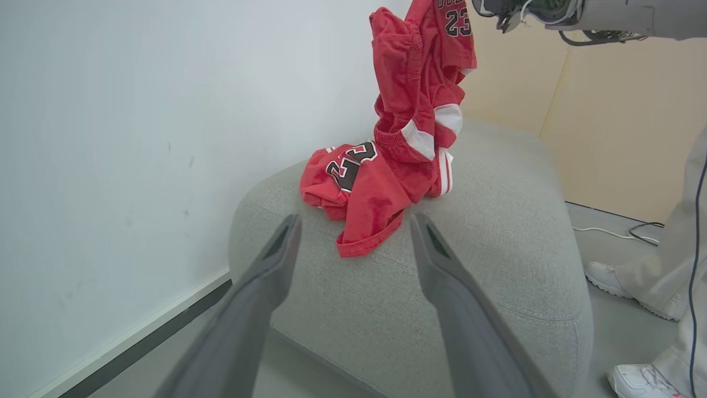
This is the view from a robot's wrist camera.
Question: in the picture how much farther away pixel (629,176) is than pixel (572,324)
(in inches)
Answer: 32.8

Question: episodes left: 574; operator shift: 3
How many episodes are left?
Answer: There are 574 episodes left.

Question: is pixel (629,173) behind the spot @ (422,65) depth-wise
(Y/N)
Answer: Y

Question: So how far is pixel (494,263) from the spot @ (422,65), in inches?
Answer: 10.1

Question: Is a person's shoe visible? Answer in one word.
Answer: Yes

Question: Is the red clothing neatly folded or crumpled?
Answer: The red clothing is crumpled.

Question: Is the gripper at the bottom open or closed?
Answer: The gripper is open.

